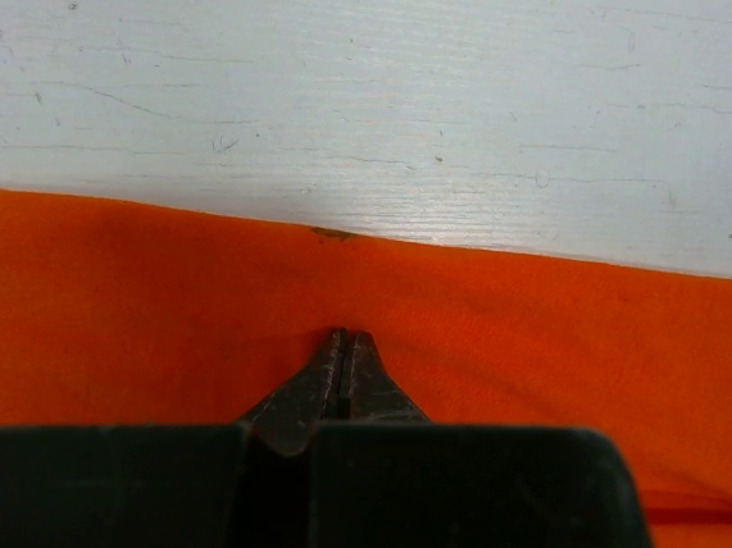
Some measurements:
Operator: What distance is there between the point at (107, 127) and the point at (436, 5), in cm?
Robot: About 10 cm.
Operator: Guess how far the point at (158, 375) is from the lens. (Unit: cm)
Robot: About 15 cm.
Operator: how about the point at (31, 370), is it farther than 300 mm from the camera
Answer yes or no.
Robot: No.
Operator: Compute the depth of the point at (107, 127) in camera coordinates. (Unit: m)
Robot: About 0.14 m.
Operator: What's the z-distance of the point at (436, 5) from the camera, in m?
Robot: About 0.15 m.
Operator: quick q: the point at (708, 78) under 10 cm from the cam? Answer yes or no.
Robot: No.
